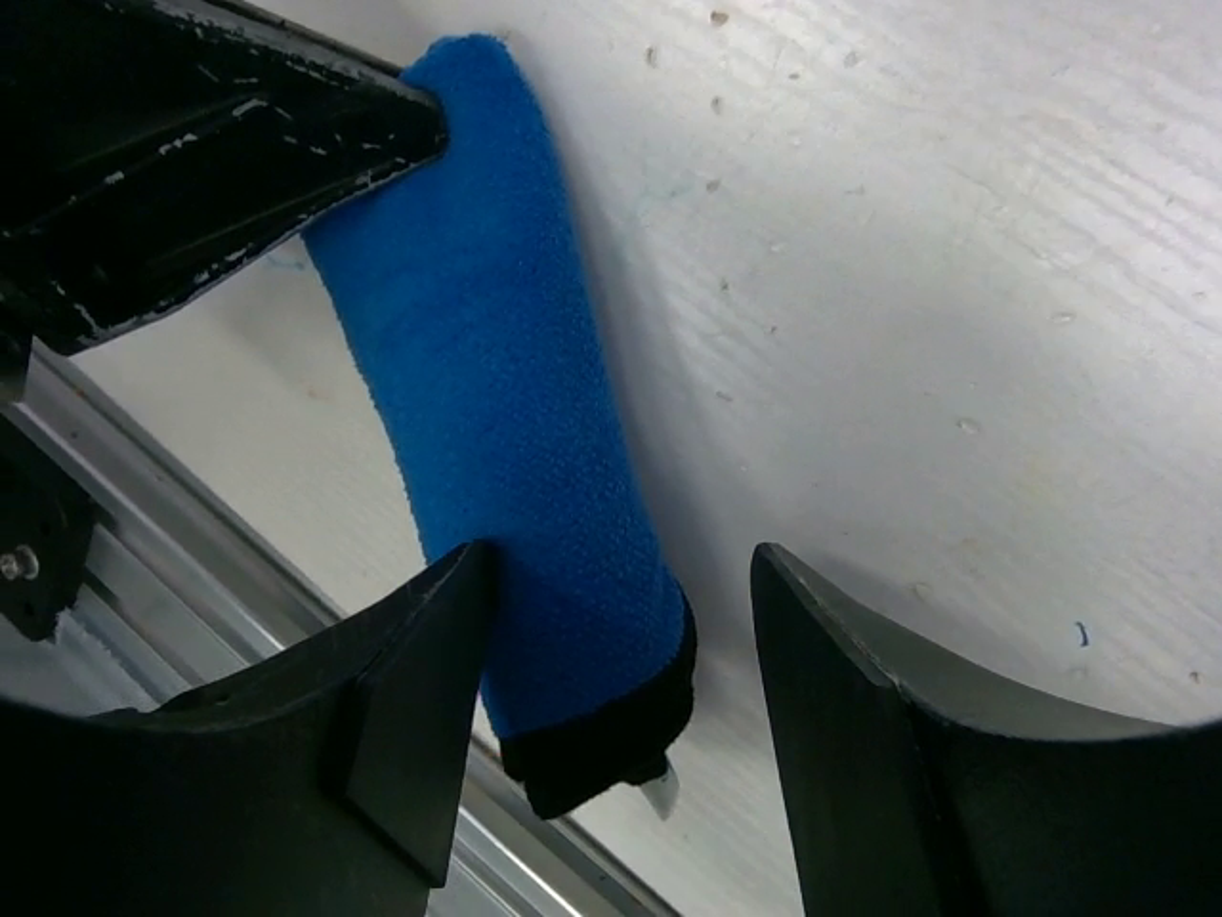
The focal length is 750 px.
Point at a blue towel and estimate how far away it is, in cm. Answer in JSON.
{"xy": [451, 268], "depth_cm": 15.4}
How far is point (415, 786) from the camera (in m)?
0.099
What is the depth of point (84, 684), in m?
0.293
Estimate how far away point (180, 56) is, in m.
0.127
